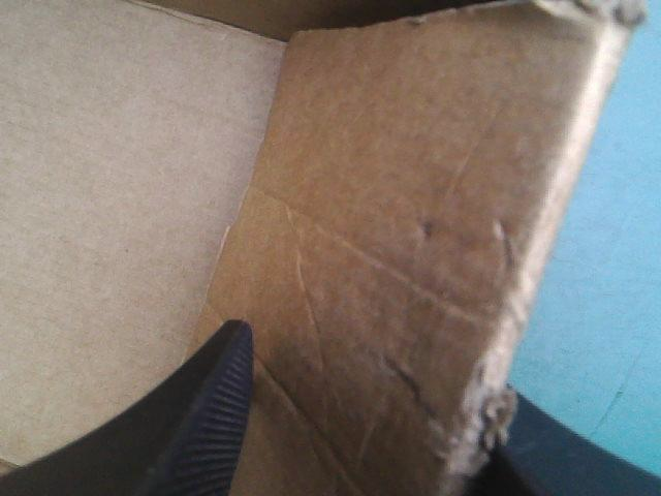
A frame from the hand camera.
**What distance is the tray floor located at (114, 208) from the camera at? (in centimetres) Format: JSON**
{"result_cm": 18}

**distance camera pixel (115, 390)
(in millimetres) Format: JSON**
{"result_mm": 187}

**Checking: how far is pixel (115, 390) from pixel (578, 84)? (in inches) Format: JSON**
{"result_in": 7}

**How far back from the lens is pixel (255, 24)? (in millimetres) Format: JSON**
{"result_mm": 165}

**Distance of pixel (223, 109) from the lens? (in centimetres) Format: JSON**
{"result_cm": 18}

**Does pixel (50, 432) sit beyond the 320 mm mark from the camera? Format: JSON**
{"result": false}

